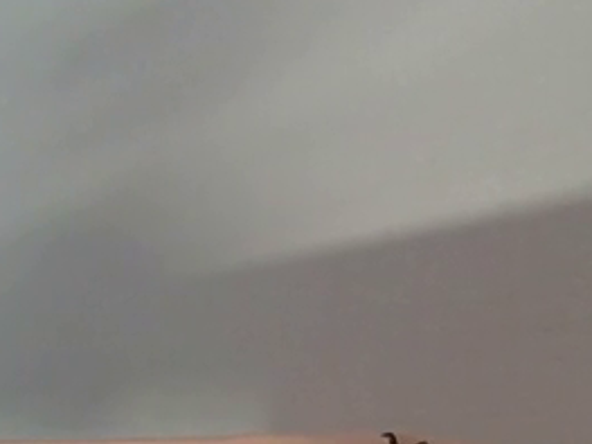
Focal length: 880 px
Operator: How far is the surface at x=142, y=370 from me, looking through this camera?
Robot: About 30.4 centimeters
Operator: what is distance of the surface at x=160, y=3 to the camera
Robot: About 37.4 centimeters
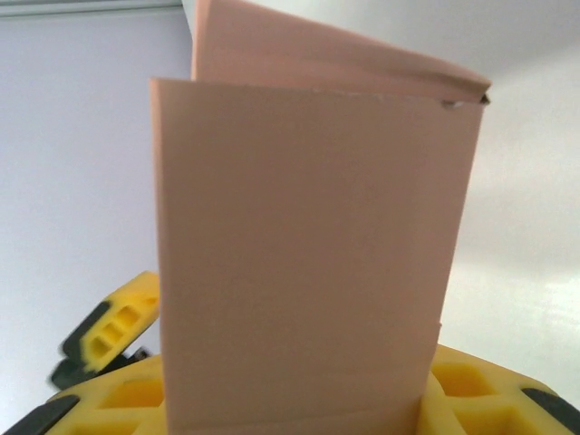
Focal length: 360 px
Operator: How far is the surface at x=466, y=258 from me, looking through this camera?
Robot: About 24.4 centimeters
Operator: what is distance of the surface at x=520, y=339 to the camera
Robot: About 22.2 centimeters
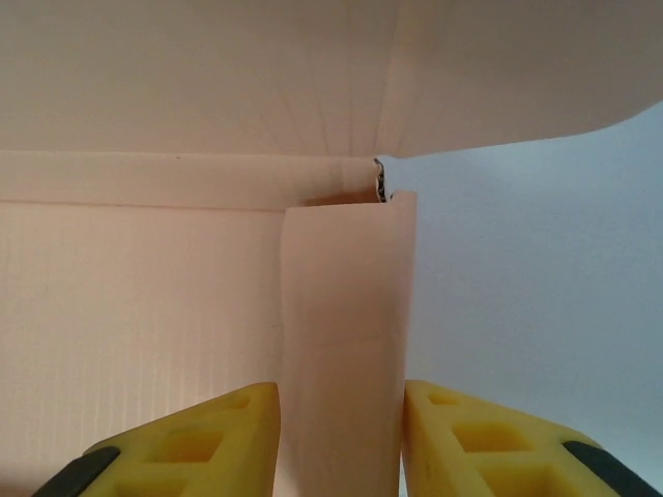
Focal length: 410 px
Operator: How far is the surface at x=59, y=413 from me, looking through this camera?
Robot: About 12.3 centimeters
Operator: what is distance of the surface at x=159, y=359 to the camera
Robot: About 12.2 centimeters
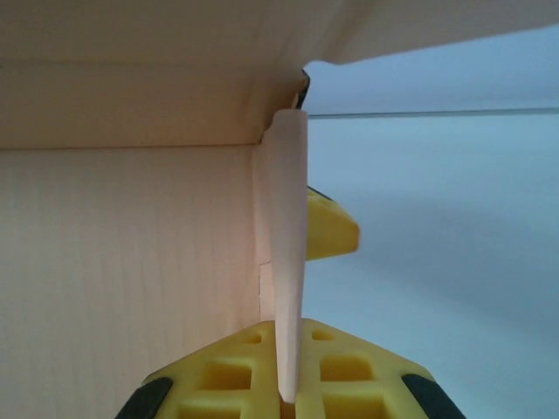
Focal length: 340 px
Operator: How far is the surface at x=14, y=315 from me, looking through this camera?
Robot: About 9.6 centimeters
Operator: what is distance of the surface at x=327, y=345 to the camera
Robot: About 7.6 centimeters
